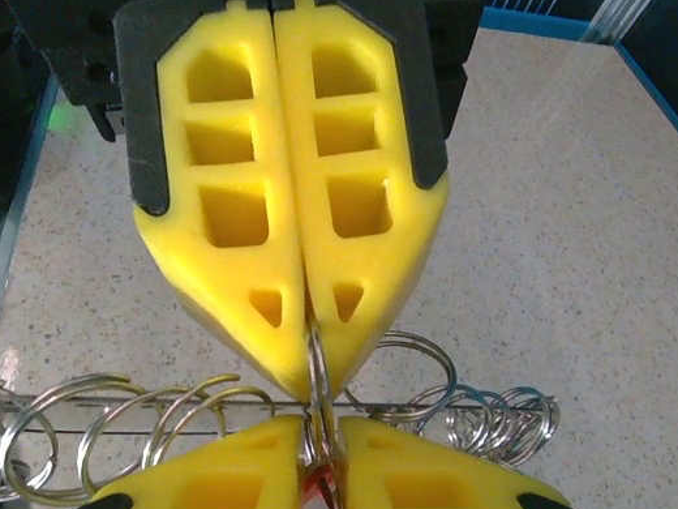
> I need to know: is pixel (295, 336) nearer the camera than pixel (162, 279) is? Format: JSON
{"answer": true}
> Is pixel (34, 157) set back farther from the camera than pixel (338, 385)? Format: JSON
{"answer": true}
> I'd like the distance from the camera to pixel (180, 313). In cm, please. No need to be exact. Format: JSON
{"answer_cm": 34}
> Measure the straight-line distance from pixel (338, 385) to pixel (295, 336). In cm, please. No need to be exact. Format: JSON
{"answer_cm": 1}
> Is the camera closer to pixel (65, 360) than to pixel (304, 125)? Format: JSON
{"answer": false}
